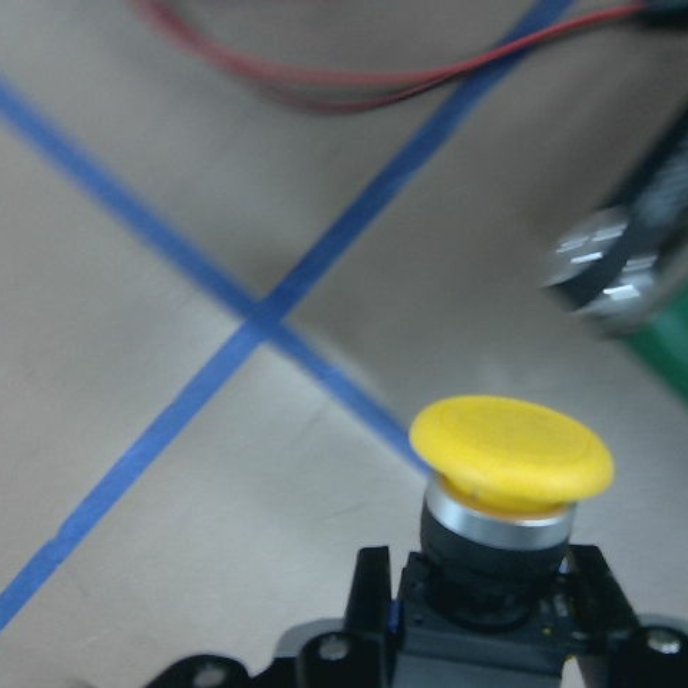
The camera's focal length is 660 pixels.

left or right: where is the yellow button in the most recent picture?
Right
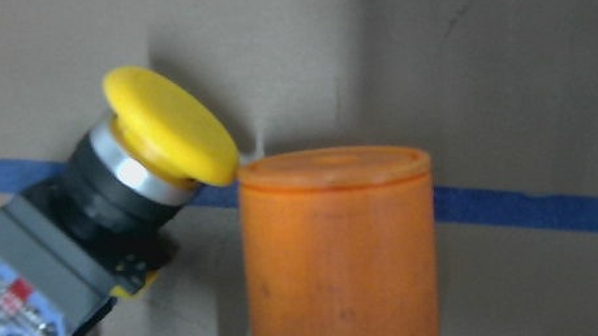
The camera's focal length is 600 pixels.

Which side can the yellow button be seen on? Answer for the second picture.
Left
